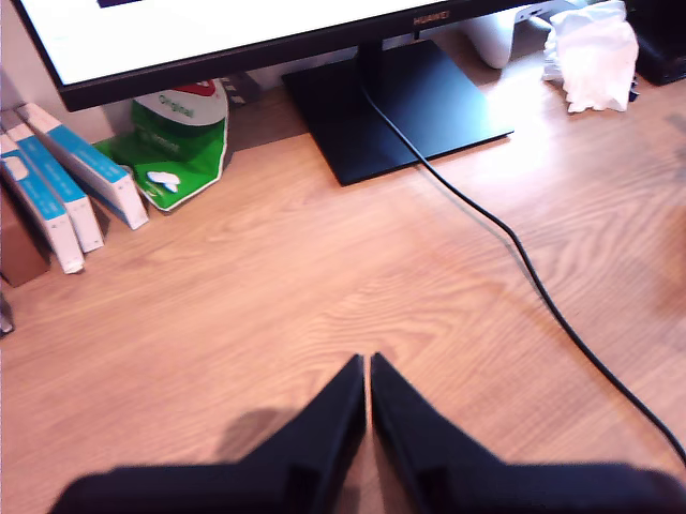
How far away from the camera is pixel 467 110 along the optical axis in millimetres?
493

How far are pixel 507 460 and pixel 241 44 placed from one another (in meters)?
0.327

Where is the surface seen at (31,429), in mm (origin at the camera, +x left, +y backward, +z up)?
(205, -308, -104)

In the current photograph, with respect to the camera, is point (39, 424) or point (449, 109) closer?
point (39, 424)

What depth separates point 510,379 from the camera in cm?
32.7

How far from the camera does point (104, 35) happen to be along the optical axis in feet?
1.001

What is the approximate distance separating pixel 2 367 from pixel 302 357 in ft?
0.673

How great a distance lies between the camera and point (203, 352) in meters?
0.340

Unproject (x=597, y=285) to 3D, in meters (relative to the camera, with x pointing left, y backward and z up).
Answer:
(-0.186, -0.373, -0.014)

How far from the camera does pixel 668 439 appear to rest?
30.3 centimetres

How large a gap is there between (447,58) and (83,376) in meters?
0.478

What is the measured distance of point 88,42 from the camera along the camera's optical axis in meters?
0.304

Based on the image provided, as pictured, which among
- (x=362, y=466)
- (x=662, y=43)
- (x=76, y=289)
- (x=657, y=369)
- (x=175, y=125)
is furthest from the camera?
(x=662, y=43)

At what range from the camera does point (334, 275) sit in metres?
0.379

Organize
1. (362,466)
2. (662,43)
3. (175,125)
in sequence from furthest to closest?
(662,43), (175,125), (362,466)

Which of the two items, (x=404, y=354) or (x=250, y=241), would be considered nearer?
(x=404, y=354)

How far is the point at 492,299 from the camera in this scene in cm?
36.6

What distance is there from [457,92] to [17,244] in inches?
16.56

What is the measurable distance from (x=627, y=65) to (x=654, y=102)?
48 millimetres

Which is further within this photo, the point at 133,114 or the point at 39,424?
the point at 133,114

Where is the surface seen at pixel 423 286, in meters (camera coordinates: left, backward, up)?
(-0.053, -0.373, -0.015)

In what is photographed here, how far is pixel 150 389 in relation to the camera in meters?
0.325

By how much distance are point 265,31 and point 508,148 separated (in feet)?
0.827
